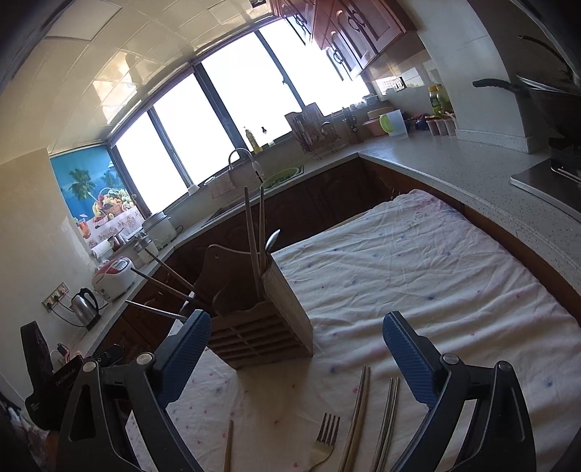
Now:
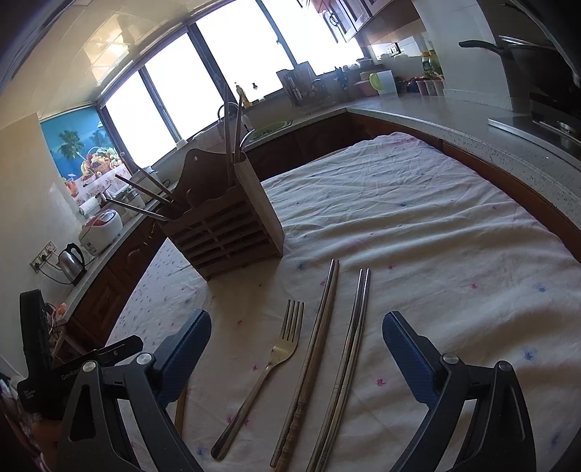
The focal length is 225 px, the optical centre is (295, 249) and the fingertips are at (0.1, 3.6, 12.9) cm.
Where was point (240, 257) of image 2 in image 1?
[271, 356]
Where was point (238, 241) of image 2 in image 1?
[269, 344]
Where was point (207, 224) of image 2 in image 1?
[237, 331]
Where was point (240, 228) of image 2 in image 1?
[270, 335]
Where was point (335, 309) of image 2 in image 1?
[367, 416]
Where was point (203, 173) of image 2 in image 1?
[226, 272]
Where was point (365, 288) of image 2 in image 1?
[394, 397]
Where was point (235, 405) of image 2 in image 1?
out of view
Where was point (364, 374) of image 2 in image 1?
out of view
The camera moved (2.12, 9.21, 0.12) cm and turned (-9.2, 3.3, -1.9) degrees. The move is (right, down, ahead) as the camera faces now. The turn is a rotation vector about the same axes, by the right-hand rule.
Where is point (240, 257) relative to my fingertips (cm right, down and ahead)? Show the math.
In image 1: (271, 356)
Lens distortion: too large to triangulate
Depth by eye ~ 31.6 cm
Right of the camera = (x - centre x) * depth / focal length = (240 - 295) * 31.6 / 225 = -7.7 cm
Down from the camera = (y - centre y) * depth / focal length = (257 - 249) * 31.6 / 225 = 1.1 cm
From the fingertips = (right, down, depth) - fingertips = (-7.7, 1.1, 31.6) - (0.1, 3.6, 12.9) = (-7.8, -2.5, 18.7) cm
Would the fingertips close on that exact spot? no
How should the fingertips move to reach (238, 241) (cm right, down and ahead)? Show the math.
In image 1: (269, 344)
Lens distortion: too large to triangulate
Depth by eye ~ 29.9 cm
Right of the camera = (x - centre x) * depth / focal length = (238 - 295) * 29.9 / 225 = -7.6 cm
Down from the camera = (y - centre y) * depth / focal length = (241 - 249) * 29.9 / 225 = -1.1 cm
From the fingertips = (right, down, depth) - fingertips = (-7.6, -1.1, 29.9) - (0.1, 3.6, 12.9) = (-7.7, -4.7, 17.0) cm
Would the fingertips close on that exact spot? no
